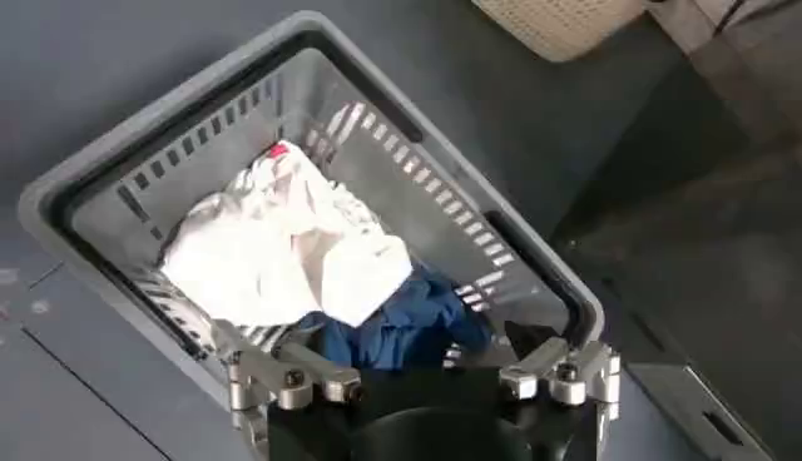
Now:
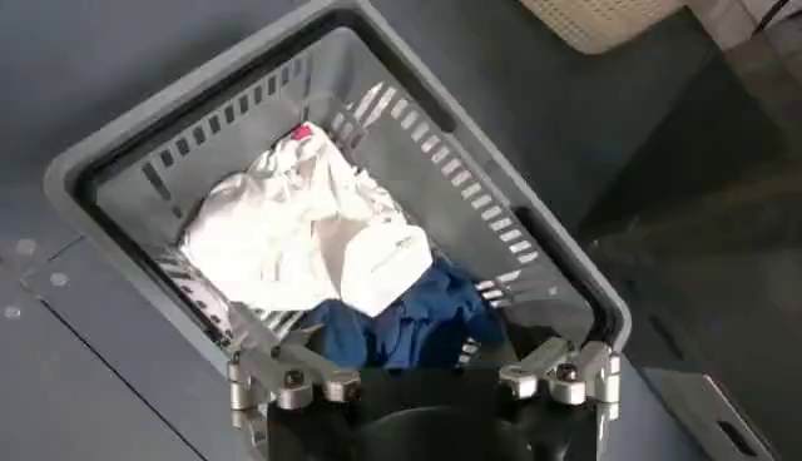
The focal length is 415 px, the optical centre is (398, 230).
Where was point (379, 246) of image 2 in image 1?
[358, 256]
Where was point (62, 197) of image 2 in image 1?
[36, 222]
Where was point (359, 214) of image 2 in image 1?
[337, 227]
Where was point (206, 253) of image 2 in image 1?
[186, 272]
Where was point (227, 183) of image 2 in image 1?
[205, 203]
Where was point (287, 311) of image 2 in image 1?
[271, 326]
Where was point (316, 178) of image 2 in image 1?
[293, 194]
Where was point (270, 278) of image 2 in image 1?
[251, 293]
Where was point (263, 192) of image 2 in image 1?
[241, 210]
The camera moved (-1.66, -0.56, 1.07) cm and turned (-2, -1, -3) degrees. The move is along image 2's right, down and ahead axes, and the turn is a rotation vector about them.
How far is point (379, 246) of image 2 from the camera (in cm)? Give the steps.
Match in image 1: (358, 256)
Lens distortion: small
Without the rotation = (358, 256) rotated by (2, 1, 3) degrees = (364, 240)
Parallax in x = 364 - 379 = -15 px
Pixels from centre = 364 - 398 = -34 px
Depth = (focal length × move right - pixels from centre × move ahead) / parallax = (415 × (-1.66) - (-34) × 1.07) / (-15) = (-688.9 - (-36.38)) / (-15) = -652.52 / (-15) = 43.5 cm
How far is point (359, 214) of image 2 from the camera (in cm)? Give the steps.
Match in image 1: (337, 227)
Lens distortion: small
Without the rotation = (337, 227) rotated by (2, 1, 3) degrees = (345, 210)
Parallax in x = 345 - 359 = -14 px
Pixels from centre = 345 - 398 = -53 px
Depth = (focal length × move right - pixels from centre × move ahead) / parallax = (415 × (-1.66) - (-53) × 1.07) / (-14) = (-688.9 - (-56.71)) / (-14) = -632.19 / (-14) = 45.2 cm
